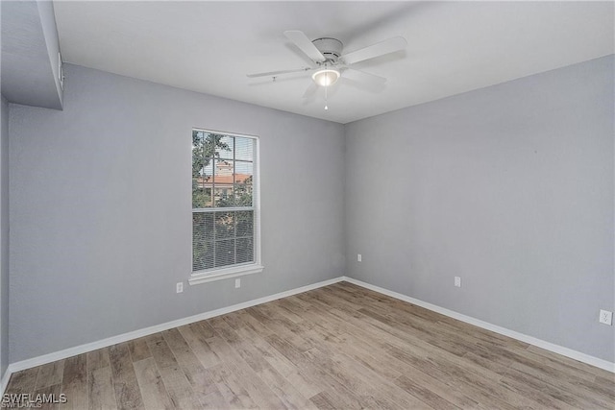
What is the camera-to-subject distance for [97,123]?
8.86 feet

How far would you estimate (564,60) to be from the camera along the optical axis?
249 centimetres

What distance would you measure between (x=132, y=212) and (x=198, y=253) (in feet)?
2.87

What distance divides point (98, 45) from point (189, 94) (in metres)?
1.02

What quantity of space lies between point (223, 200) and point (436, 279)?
2.91 meters

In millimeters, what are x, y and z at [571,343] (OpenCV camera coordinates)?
(2425, 1272, 2596)

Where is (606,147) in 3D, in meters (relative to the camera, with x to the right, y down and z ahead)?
(2.55, -0.49, 2.41)

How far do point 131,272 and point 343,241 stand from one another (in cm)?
313

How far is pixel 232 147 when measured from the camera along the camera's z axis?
3.66 meters

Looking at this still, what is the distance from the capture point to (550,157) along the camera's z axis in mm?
2713

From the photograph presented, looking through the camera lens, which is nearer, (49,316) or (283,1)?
(283,1)

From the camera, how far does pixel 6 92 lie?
2.12m

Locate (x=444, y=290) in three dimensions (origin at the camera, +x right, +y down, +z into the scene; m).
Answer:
(1.70, 1.06, 3.51)

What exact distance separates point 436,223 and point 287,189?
2055 mm

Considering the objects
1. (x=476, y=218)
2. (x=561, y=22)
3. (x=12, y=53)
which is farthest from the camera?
(x=476, y=218)

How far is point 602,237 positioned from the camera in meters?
2.44

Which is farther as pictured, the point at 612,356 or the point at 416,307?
the point at 416,307

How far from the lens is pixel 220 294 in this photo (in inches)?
137

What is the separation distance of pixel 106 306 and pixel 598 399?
4.15m

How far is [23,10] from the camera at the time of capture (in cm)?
124

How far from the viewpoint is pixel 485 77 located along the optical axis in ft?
9.43

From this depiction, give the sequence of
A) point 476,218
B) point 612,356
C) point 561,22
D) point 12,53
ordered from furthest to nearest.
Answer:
1. point 476,218
2. point 612,356
3. point 561,22
4. point 12,53

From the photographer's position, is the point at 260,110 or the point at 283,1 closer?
the point at 283,1
